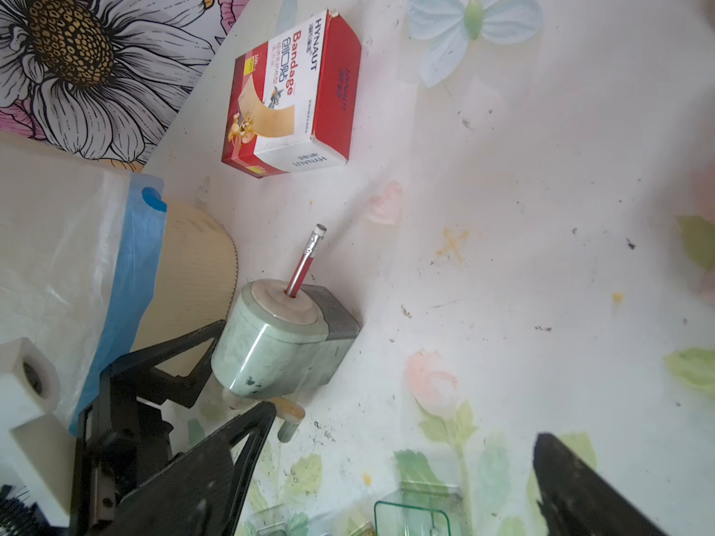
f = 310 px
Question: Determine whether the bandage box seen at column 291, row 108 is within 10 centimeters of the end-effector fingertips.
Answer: No.

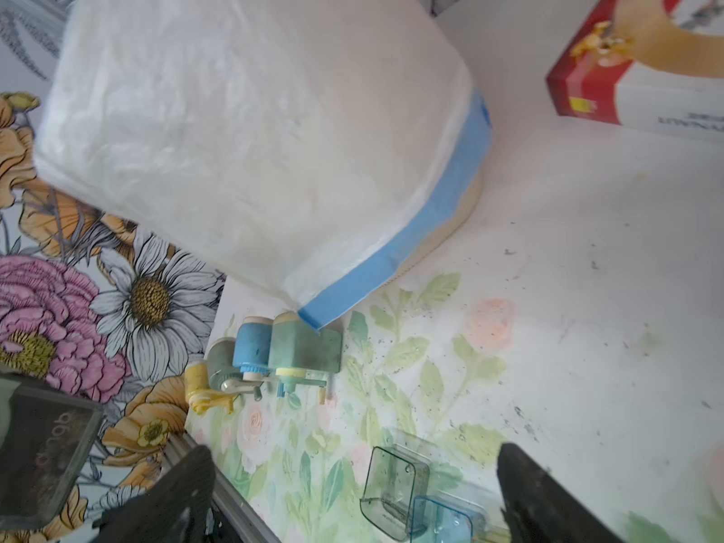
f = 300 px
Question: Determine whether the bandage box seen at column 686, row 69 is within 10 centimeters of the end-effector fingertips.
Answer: No.

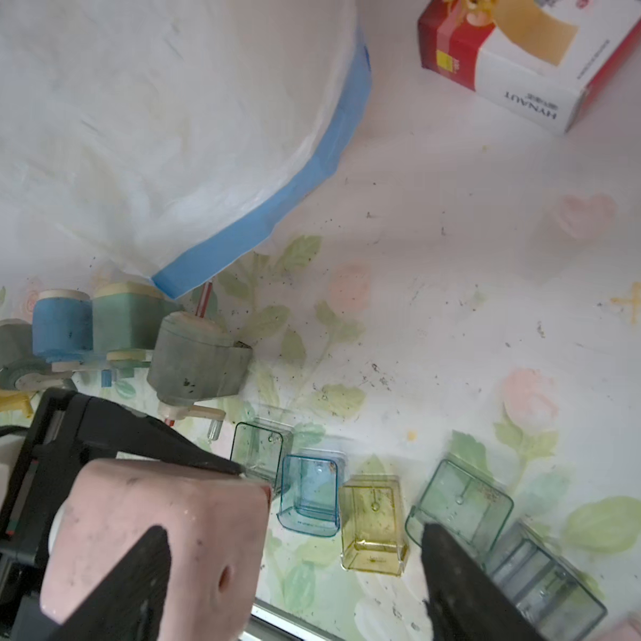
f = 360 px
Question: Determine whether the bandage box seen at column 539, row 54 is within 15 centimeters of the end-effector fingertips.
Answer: No.

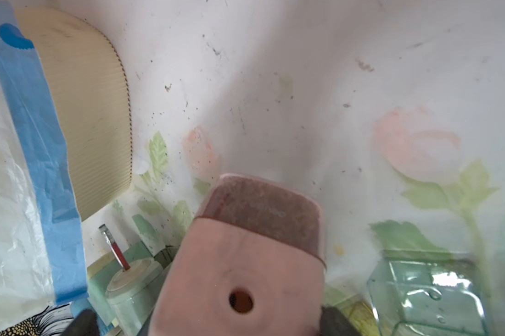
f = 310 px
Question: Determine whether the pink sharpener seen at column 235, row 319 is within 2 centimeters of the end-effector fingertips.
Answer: Yes.

